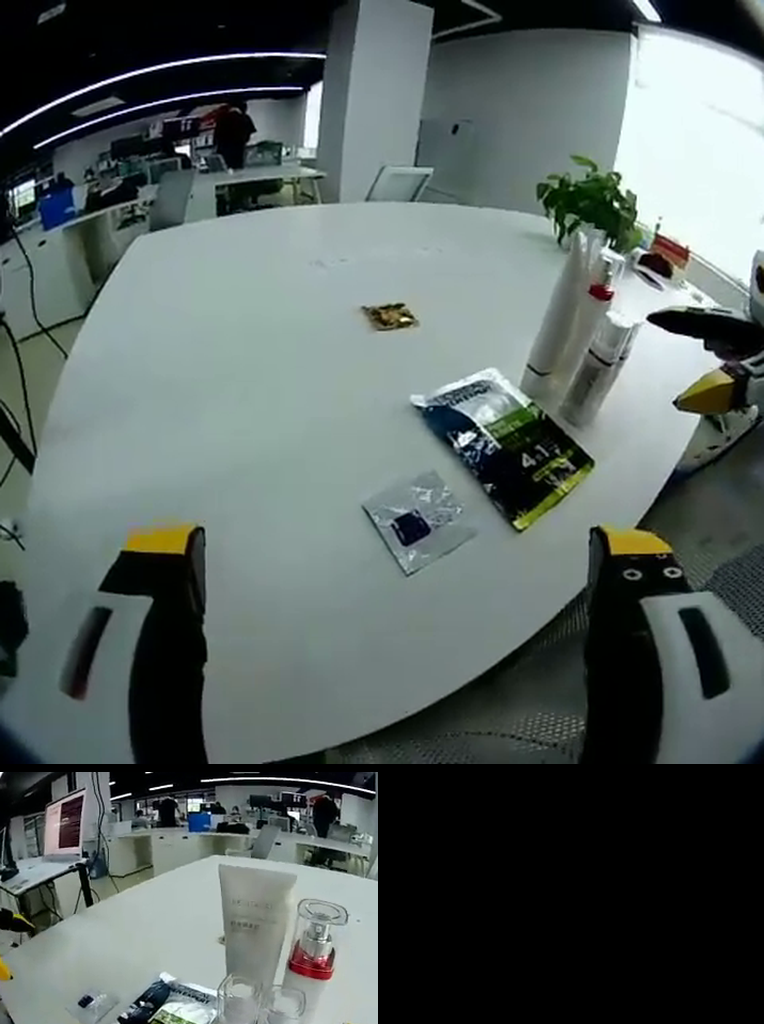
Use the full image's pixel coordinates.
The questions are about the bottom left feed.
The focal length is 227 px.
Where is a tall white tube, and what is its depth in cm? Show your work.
Position in the image: (254, 926)
Endpoints: (223, 922), (286, 932)
Span in pixels = sqrt((286 - 223)^2 + (932 - 922)^2) = 64 px
Actual span: about 5.2 cm
Depth = focal length * actual span / span in pixels = 227 * 5.2 / 64 = 18.4 cm
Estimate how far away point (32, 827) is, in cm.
383.8
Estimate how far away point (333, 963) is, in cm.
15.1
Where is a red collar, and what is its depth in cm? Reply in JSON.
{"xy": [311, 964], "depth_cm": 15.5}
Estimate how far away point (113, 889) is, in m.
3.165
